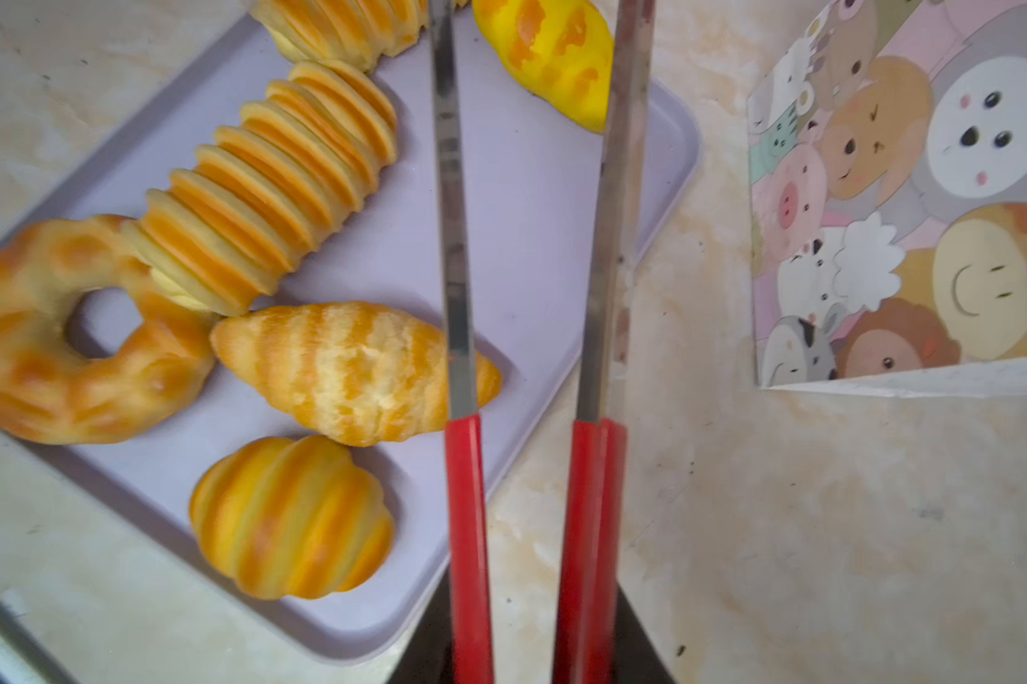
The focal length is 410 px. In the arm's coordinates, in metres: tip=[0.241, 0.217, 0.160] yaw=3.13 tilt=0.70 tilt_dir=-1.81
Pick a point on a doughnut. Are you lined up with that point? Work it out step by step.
Doughnut: at (61, 397)
Going straight down, the gripper lands at: (473, 495)
Offset right in the picture ≈ -0.188 m
Offset up in the picture ≈ 0.047 m
Picture right, in the arm's axes = (cos(yaw), sin(yaw)) = (cos(3.13), sin(3.13)) = (-1.000, 0.012)
Picture up, in the arm's axes = (-sin(yaw), cos(yaw)) = (-0.012, -1.000)
Move = offset right × picture right + offset up × picture up = -0.188 × (-1.000, 0.012) + 0.047 × (-0.012, -1.000) = (0.187, -0.049) m
Goal = tip + move = (0.241, 0.217) + (0.187, -0.049) = (0.428, 0.168) m
Distance to move = √(0.187² + (-0.049)²) = 0.193 m
Lined up (within 0.02 m)? 0.193 ≥ 0.02, so no
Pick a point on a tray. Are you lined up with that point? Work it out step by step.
Tray: at (531, 157)
Going straight down, the gripper lands at: (473, 495)
Offset right in the picture ≈ 0.033 m
Offset up in the picture ≈ 0.200 m
Picture right, in the arm's axes = (cos(yaw), sin(yaw)) = (cos(3.13), sin(3.13)) = (-1.000, 0.012)
Picture up, in the arm's axes = (-sin(yaw), cos(yaw)) = (-0.012, -1.000)
Move = offset right × picture right + offset up × picture up = 0.033 × (-1.000, 0.012) + 0.200 × (-0.012, -1.000) = (-0.035, -0.200) m
Goal = tip + move = (0.241, 0.217) + (-0.035, -0.200) = (0.206, 0.017) m
Distance to move = √((-0.035)² + (-0.200)²) = 0.203 m
Lined up (within 0.02 m)? 0.203 ≥ 0.02, so no
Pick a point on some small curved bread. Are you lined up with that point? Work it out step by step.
Small curved bread: at (348, 365)
Going straight down, the gripper lands at: (473, 495)
Offset right in the picture ≈ -0.062 m
Offset up in the picture ≈ 0.060 m
Picture right, in the arm's axes = (cos(yaw), sin(yaw)) = (cos(3.13), sin(3.13)) = (-1.000, 0.012)
Picture up, in the arm's axes = (-sin(yaw), cos(yaw)) = (-0.012, -1.000)
Move = offset right × picture right + offset up × picture up = -0.062 × (-1.000, 0.012) + 0.060 × (-0.012, -1.000) = (0.061, -0.061) m
Goal = tip + move = (0.241, 0.217) + (0.061, -0.061) = (0.302, 0.156) m
Distance to move = √(0.061² + (-0.061)²) = 0.086 m
Lined up (within 0.02 m)? 0.086 ≥ 0.02, so no
